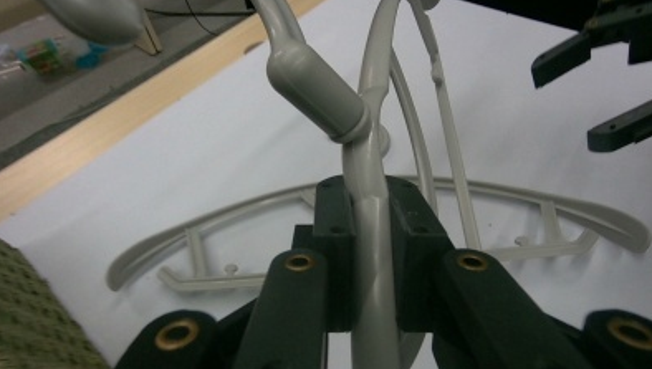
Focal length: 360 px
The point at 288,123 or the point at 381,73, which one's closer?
Of the point at 288,123 and the point at 381,73, the one nearer the lens is the point at 381,73.

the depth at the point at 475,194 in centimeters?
The point at 475,194 is at a depth of 32.9 cm.

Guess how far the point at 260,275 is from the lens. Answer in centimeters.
Seen from the camera, the point at 260,275 lies at a depth of 28.7 cm.

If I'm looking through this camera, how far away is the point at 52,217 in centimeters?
The point at 52,217 has a depth from the camera of 34.2 cm.

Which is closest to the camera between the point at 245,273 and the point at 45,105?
When the point at 245,273 and the point at 45,105 are compared by distance to the camera, the closer is the point at 245,273.

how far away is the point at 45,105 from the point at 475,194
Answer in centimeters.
The estimated distance from the point at 45,105 to the point at 475,194 is 176.9 cm.

